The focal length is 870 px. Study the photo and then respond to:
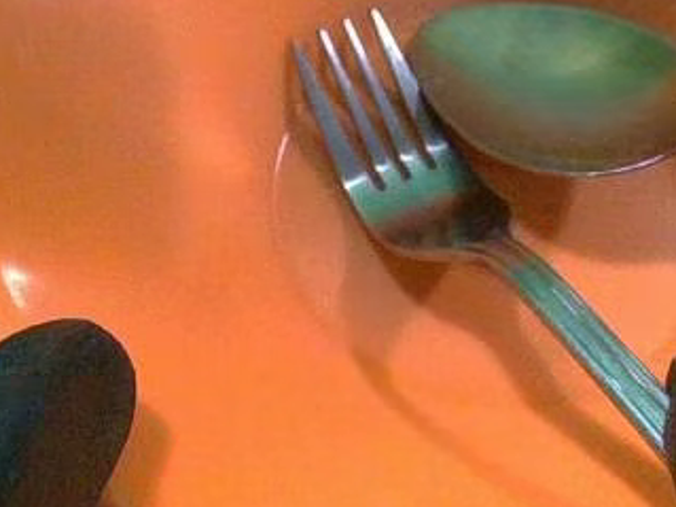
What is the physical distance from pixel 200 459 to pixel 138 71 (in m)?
0.071

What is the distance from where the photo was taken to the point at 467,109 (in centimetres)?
16.4

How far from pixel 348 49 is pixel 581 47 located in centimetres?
4.4

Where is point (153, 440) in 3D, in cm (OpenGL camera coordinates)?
(-2.4, -2.4, -11.0)

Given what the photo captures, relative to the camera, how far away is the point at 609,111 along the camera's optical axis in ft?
0.514

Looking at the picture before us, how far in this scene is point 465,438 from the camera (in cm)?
13.8

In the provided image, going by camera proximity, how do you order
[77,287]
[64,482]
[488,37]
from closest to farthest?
[64,482] < [77,287] < [488,37]

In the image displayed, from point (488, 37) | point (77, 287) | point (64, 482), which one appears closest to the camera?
point (64, 482)

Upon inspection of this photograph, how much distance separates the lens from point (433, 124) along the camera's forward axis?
6.62 inches

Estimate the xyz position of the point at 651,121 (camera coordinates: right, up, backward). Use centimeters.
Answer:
(5.6, 2.3, -15.5)

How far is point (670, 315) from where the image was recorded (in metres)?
0.159

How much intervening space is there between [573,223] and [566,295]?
2.2 centimetres

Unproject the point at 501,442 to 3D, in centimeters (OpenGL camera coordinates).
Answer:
(2.6, -3.0, -13.6)

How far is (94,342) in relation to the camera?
0.302ft

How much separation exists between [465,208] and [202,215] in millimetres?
49

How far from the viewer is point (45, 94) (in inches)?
5.32

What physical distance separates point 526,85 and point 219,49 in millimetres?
57

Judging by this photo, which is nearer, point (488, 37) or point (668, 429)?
point (668, 429)

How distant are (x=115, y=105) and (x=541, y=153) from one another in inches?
2.97

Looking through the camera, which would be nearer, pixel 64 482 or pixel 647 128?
pixel 64 482

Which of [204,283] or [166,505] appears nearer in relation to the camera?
[166,505]

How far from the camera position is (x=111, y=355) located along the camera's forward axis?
0.095 meters

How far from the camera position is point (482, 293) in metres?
0.159
